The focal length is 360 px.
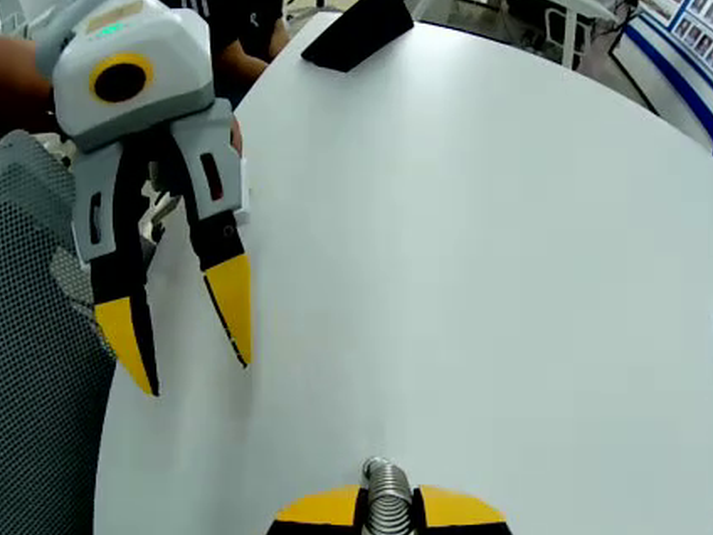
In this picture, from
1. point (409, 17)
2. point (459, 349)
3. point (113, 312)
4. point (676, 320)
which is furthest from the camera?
point (409, 17)

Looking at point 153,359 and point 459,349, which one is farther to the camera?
point 459,349

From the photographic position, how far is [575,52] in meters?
1.558

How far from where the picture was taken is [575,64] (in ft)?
5.456

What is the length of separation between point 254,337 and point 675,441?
14.14 inches

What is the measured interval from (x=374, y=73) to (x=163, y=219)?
291 mm

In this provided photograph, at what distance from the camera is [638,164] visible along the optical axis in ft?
1.195

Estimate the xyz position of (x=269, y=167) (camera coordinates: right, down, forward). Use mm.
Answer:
(-76, -89, 296)

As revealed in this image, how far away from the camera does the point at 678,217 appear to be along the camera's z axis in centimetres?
32.3

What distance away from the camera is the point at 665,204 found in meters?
0.332

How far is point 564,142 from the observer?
1.164ft

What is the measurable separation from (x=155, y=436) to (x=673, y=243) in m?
0.540

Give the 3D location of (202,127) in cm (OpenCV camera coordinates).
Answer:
(-7.6, -7.1, 15.5)

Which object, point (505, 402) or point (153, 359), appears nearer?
point (153, 359)

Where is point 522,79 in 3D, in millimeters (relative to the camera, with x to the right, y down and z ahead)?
(227, -283, 424)

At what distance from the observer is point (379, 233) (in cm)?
26.6

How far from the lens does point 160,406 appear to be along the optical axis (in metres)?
0.194

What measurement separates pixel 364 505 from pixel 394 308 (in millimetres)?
153

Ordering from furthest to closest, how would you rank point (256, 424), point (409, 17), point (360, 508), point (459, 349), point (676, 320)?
1. point (409, 17)
2. point (676, 320)
3. point (459, 349)
4. point (256, 424)
5. point (360, 508)

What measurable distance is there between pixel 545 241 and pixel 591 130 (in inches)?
9.96

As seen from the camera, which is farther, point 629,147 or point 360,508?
point 629,147

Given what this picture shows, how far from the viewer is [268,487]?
0.175 m
